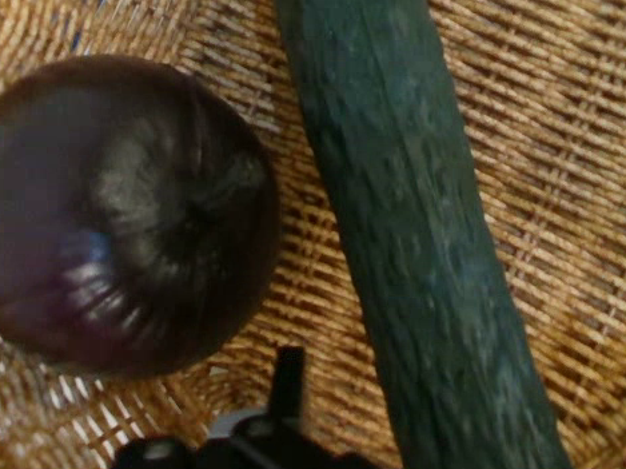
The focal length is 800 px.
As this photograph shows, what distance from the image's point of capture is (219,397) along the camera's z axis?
0.243 meters

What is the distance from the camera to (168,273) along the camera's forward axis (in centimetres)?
18.2

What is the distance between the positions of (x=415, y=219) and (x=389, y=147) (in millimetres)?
18

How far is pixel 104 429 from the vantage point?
8.91 inches

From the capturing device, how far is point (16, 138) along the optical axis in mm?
181

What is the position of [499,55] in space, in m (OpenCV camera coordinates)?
(0.054, -0.052, 0.235)

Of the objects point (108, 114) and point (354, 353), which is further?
point (354, 353)

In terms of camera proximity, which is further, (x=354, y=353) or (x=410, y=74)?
(x=354, y=353)

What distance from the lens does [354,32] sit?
0.621ft

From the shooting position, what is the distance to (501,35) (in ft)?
0.772

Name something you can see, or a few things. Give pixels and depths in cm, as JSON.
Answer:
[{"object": "dark purple onion", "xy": [110, 214], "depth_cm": 17.7}, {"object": "cucumber", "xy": [418, 219], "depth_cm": 18.2}]

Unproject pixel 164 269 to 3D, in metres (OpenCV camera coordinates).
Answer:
(-0.033, 0.008, 0.182)

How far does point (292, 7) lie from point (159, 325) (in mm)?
84

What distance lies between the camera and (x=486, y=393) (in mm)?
173

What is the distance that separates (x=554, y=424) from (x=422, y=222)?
53mm

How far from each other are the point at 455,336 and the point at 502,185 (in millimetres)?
73

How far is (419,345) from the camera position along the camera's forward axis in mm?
179
